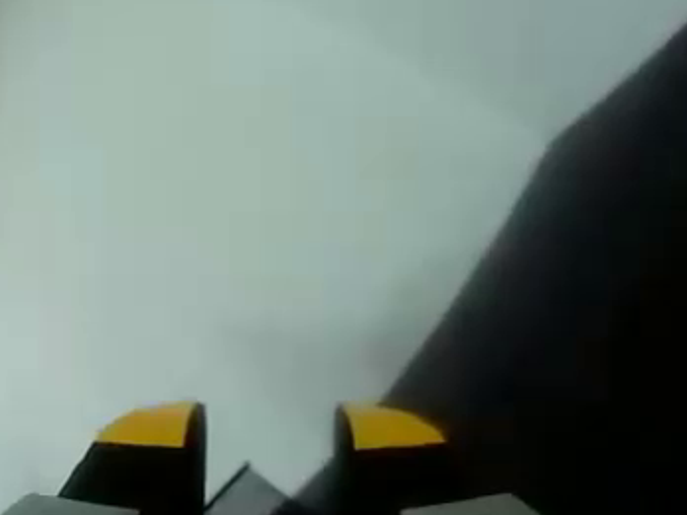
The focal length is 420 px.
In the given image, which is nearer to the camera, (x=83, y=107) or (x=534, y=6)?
(x=534, y=6)

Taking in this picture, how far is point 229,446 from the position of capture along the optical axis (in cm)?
68.6

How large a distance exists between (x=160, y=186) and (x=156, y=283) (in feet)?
0.560

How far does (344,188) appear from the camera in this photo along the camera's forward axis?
61.0 cm

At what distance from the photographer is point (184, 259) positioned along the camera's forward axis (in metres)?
0.662

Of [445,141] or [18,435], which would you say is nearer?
[445,141]

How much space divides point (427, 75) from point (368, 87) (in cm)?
9.2

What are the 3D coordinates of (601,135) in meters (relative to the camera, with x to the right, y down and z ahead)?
(0.210, -0.088, 0.277)

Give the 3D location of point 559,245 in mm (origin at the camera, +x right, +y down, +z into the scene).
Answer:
(151, -4, 262)

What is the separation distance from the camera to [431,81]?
0.566 m

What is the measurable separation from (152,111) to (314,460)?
2.224 ft

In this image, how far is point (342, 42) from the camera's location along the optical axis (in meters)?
0.583

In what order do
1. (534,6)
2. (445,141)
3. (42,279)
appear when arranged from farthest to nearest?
(42,279) > (445,141) > (534,6)

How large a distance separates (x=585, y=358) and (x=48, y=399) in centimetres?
101.4

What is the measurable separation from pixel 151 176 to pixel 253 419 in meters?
0.461

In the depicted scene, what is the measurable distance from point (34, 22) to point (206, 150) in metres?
0.639

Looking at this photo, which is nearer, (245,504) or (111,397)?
(245,504)

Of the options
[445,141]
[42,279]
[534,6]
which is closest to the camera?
[534,6]

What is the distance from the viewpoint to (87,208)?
68.7cm

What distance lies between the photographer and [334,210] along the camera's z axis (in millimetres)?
616

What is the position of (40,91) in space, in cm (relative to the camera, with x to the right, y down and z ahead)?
(-65.8, -36.1, 68.7)

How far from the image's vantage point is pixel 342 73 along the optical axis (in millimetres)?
590

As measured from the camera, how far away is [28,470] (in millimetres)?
789
